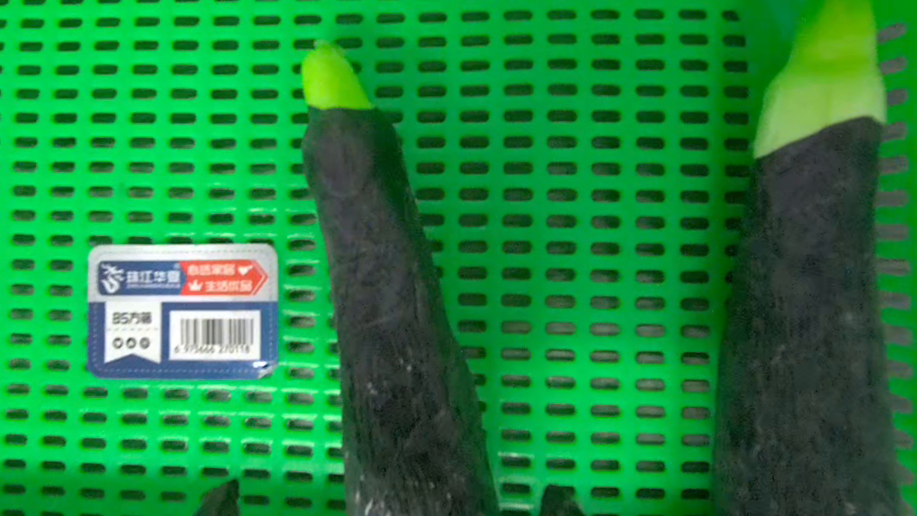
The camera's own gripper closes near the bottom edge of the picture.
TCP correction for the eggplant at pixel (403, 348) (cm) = 0 to the right, 2 up
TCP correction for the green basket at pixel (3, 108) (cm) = 12 to the left, 5 up
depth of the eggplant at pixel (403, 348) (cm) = 10
